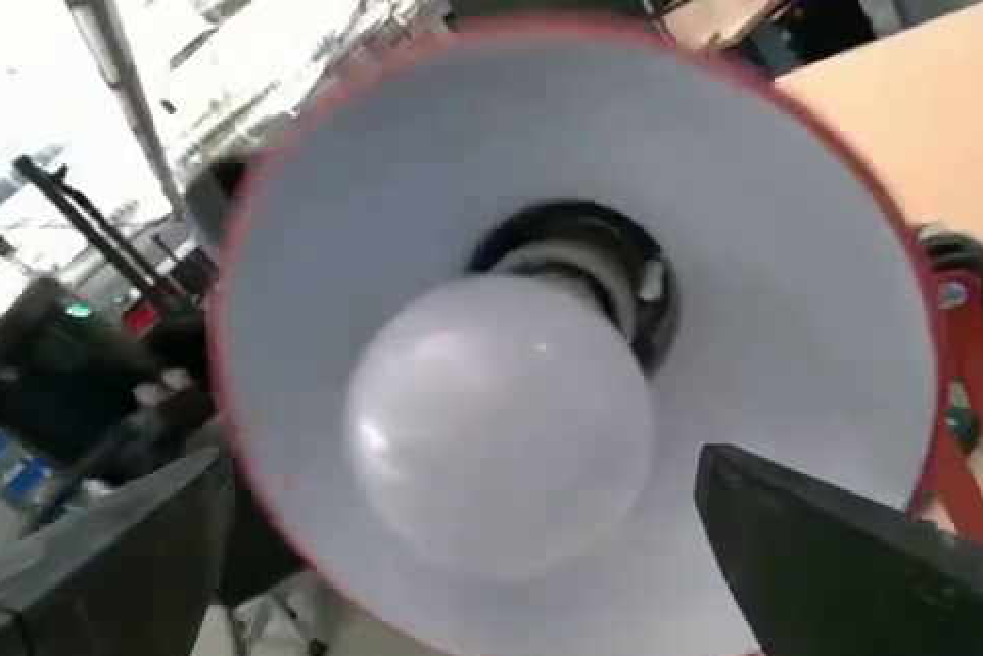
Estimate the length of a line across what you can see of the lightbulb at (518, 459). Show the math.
True size ~ 5.7 cm
Edges: (422, 297), (575, 553)
Size in pixels = sqrt((575 - 422)**2 + (553 - 297)**2) = 298 px
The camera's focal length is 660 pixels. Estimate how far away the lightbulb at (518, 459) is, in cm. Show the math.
Depth = focal length * true size / size in pixels = 660 * 5.7 / 298 = 12.6 cm
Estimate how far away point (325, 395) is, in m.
0.149
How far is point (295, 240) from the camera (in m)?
0.134
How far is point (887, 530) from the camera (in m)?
0.073
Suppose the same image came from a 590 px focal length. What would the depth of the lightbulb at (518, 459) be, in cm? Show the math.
Depth = focal length * true size / size in pixels = 590 * 5.7 / 298 = 11.3 cm
